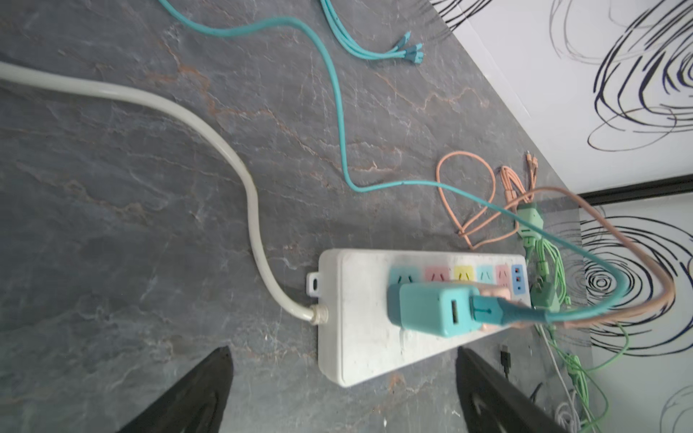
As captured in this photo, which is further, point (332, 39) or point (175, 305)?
point (332, 39)

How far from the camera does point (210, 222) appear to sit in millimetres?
142

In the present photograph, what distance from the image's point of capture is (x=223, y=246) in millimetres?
144

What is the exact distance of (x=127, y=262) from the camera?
0.389 ft

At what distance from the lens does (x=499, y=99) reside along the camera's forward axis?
0.43m

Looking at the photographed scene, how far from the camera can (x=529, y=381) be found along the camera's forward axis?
13.74 inches

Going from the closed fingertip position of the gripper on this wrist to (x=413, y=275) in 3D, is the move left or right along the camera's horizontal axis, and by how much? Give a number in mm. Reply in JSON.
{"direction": "right", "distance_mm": 55}

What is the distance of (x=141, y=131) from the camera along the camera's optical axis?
5.07 inches

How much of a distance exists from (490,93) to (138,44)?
1.525 ft

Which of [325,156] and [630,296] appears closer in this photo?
[325,156]

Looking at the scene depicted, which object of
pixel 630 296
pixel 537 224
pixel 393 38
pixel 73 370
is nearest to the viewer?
pixel 73 370

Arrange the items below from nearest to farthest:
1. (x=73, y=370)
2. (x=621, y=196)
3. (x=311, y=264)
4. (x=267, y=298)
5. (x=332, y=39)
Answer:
(x=73, y=370)
(x=267, y=298)
(x=311, y=264)
(x=332, y=39)
(x=621, y=196)

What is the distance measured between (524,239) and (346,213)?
1.146 feet

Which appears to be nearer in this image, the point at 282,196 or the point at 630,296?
the point at 282,196

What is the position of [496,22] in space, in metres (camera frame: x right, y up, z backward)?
(0.239, 0.288, -0.379)

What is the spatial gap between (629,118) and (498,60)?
0.29m

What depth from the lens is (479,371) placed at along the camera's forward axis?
7.9cm

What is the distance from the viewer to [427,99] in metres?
0.29

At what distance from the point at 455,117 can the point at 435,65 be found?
0.07 metres

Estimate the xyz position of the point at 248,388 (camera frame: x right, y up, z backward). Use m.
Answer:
(-0.056, -0.093, -0.142)

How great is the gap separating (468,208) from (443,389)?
197 mm

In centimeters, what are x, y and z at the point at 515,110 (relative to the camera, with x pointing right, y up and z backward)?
(35.4, 20.9, -49.9)

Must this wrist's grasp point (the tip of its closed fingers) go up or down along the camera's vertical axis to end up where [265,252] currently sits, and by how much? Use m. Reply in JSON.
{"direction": "up", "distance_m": 0.030}

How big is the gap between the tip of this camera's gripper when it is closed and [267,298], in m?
0.08

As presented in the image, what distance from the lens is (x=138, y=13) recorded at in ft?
0.44

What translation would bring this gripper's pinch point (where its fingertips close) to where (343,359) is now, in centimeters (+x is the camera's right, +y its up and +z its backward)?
(-0.1, -2.9, -5.2)

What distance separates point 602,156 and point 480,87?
0.41m
